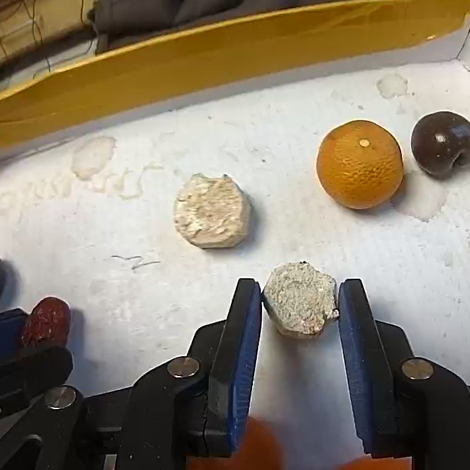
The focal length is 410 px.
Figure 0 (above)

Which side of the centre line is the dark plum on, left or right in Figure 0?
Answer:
right
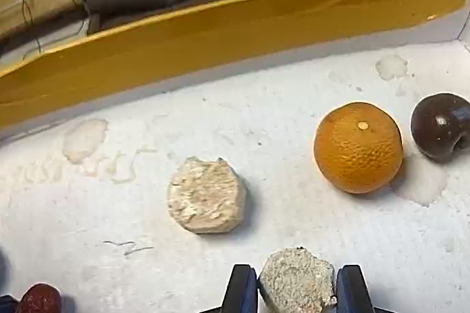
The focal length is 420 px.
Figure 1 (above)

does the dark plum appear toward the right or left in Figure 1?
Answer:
right
